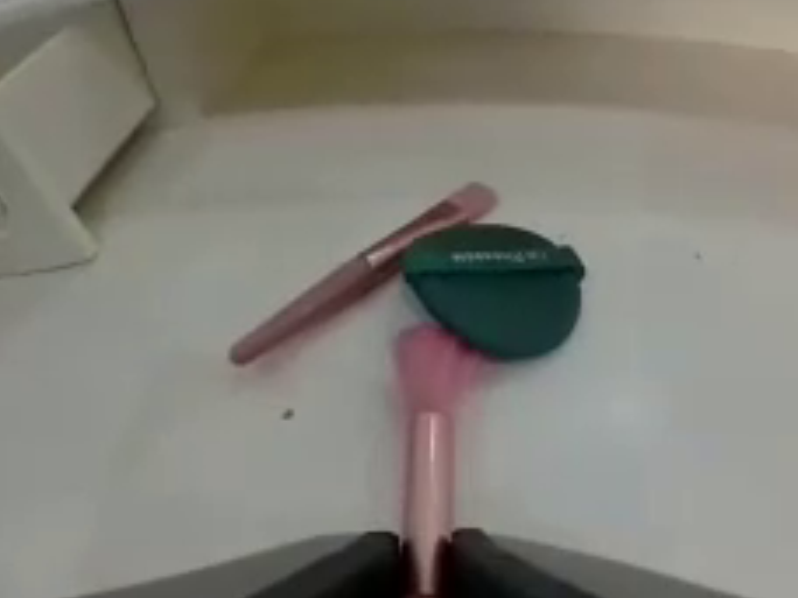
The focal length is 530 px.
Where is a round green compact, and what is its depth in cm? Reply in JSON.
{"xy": [495, 288], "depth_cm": 15.0}
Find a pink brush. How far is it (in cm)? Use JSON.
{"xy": [369, 267], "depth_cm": 16.6}
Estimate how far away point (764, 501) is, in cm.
11.1
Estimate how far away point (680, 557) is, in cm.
10.6
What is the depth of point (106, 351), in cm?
16.2
